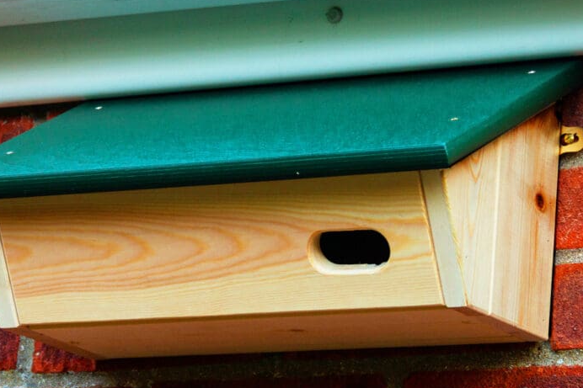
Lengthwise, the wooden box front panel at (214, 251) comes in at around 0.33 m.
